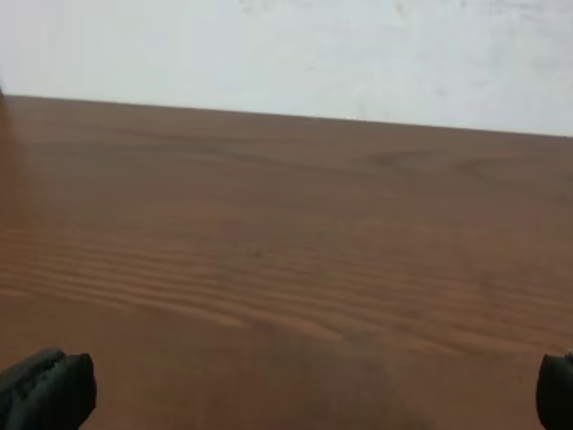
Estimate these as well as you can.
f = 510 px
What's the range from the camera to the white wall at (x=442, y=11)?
Approx. 52.3 centimeters.

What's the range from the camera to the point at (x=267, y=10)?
Approx. 56.5 centimeters.

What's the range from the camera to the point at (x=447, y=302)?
Approx. 34.6 centimeters.

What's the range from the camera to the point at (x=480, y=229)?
Approx. 41.7 centimeters.

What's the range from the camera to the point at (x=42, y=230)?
Approx. 43.3 centimeters.

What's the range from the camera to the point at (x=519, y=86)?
Approx. 54.5 centimeters.

